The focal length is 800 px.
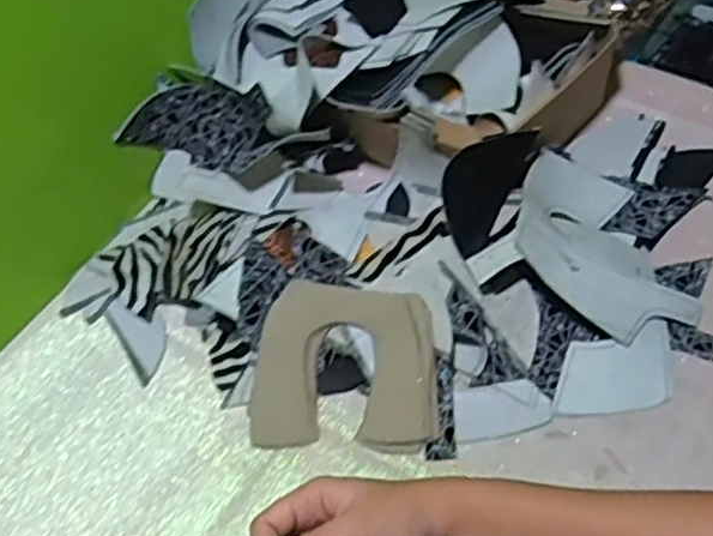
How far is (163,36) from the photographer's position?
785 millimetres

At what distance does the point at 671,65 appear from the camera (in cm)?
96.5

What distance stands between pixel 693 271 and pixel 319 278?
33.4 centimetres

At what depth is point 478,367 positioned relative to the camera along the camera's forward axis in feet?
2.191

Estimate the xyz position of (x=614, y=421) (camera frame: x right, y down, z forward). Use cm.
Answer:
(20.6, 12.3, 63.6)

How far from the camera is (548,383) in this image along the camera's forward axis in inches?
25.93

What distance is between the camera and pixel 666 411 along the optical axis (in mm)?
634

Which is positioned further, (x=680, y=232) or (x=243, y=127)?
(x=243, y=127)

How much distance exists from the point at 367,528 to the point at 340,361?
27.1cm

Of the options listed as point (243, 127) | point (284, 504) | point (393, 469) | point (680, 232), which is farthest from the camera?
point (243, 127)

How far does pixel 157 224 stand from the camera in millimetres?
792

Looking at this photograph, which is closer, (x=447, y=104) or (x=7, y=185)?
(x=7, y=185)

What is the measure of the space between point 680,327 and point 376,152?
13.17 inches

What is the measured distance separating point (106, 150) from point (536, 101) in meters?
0.405

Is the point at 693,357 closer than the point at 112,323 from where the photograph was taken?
Yes

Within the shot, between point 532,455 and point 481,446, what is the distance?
41mm

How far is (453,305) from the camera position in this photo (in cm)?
67.3

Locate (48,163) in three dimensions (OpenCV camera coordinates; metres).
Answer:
(-0.275, -0.093, 0.720)

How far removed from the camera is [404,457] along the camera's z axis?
643 millimetres

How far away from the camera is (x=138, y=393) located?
710mm

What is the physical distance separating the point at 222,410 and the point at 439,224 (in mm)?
249

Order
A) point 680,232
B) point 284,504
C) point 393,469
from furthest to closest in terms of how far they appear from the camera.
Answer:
point 680,232
point 393,469
point 284,504

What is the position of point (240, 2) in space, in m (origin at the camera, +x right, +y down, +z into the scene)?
(-0.113, -0.258, 0.777)
